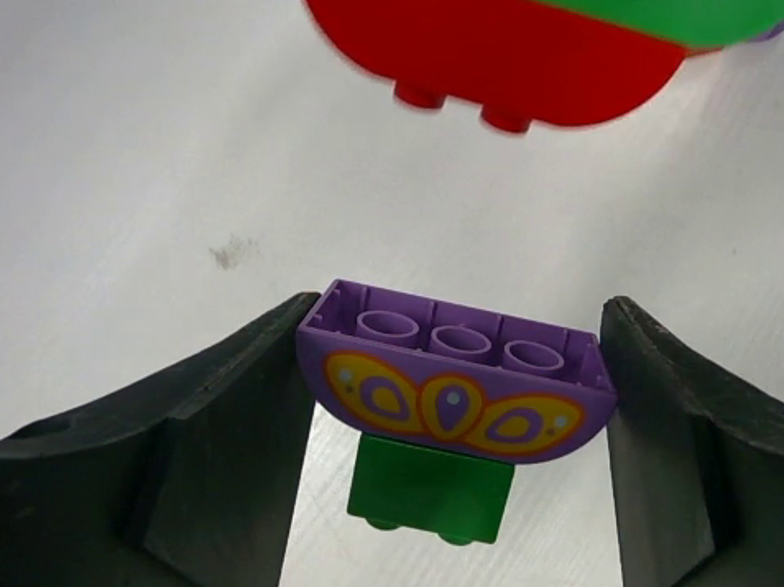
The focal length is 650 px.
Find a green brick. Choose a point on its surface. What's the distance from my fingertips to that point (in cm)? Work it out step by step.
Where the fingertips would meet: pixel (454, 311), depth: about 14.9 cm
Green brick: pixel (428, 492), depth: about 12.9 cm
Forward = object depth - fingertip depth = 12.9 - 14.9 = -2.0 cm
Right of the fingertips: about -0.5 cm
Down from the fingertips: about 3.4 cm
Distance = sqrt(forward^2 + right^2 + down^2) = sqrt((-2.0)^2 + (-0.5)^2 + 3.4^2) = 4.0 cm
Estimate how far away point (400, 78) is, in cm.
10.6
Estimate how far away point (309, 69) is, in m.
0.310
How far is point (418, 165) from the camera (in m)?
0.296
